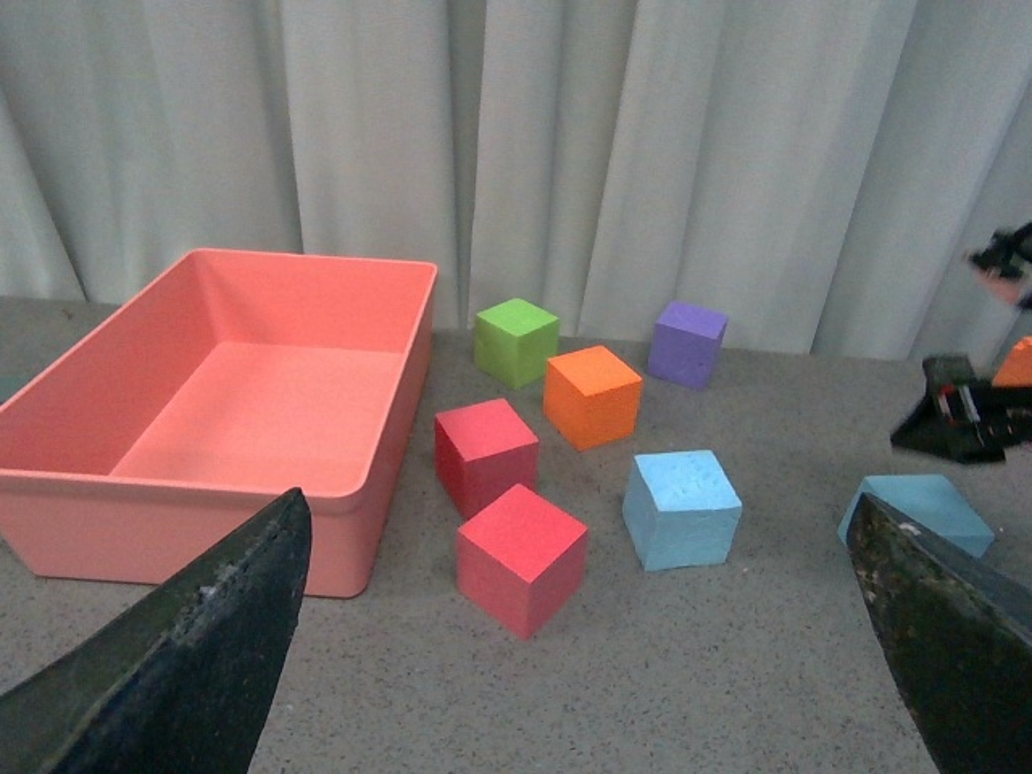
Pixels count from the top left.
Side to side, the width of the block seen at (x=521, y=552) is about 8.1 cm.
